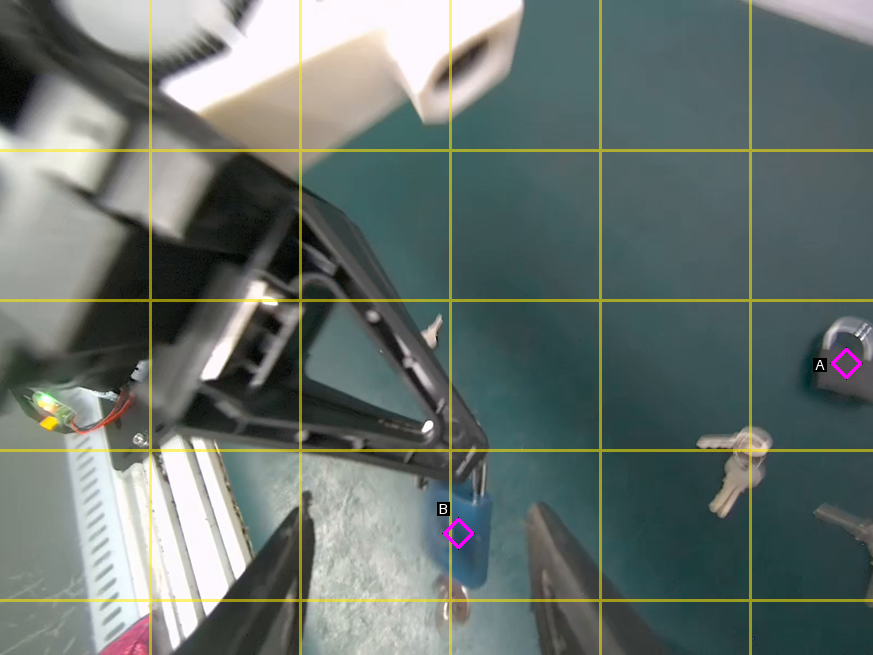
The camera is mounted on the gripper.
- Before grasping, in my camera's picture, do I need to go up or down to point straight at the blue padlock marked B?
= down
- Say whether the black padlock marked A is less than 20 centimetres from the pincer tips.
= Nope
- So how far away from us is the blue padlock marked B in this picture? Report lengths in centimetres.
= 10
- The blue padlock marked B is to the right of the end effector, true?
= Yep
